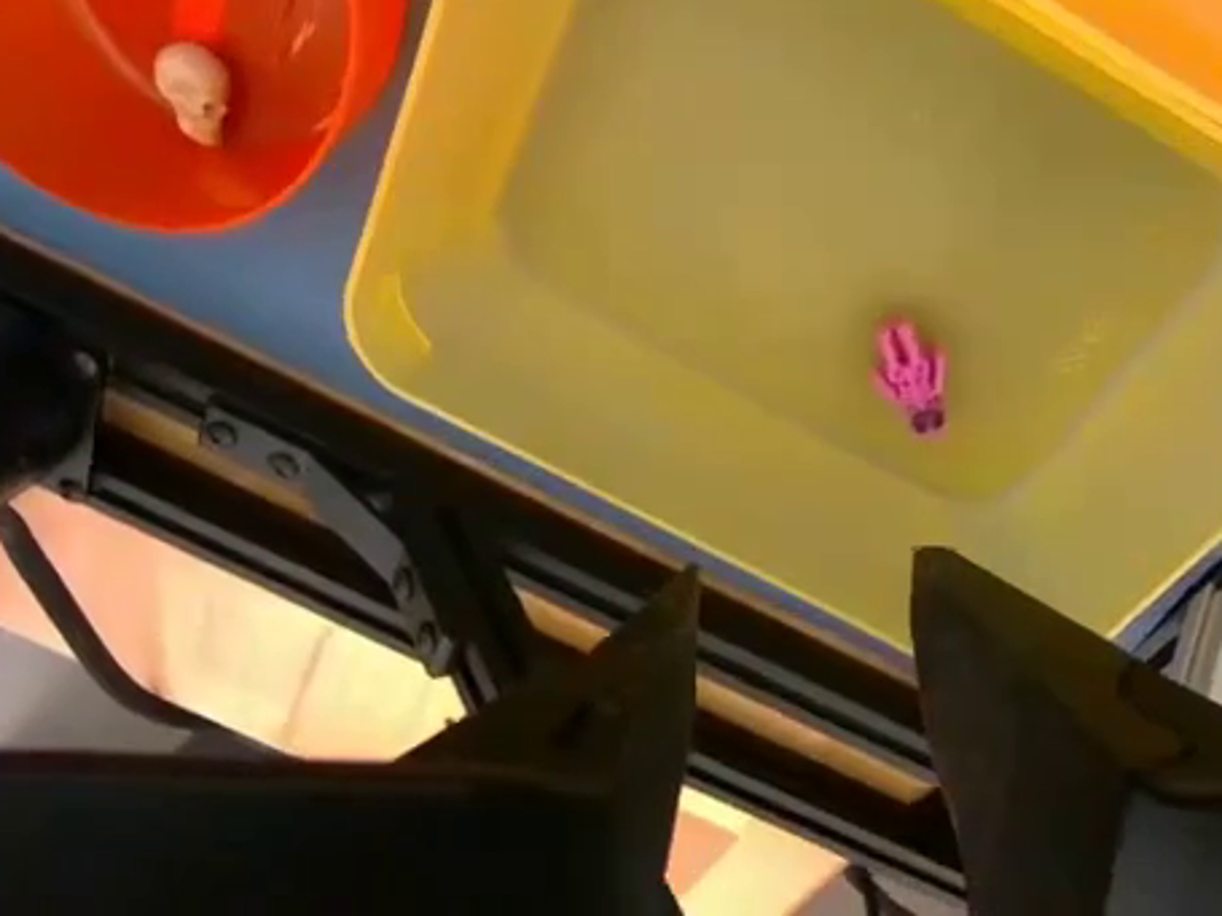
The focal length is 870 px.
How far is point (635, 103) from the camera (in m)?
0.219
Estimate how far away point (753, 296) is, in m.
0.241
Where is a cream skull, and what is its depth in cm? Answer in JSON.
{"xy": [192, 79], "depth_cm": 21.8}
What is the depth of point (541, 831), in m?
0.045
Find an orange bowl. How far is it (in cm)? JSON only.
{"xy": [25, 30], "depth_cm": 21.3}
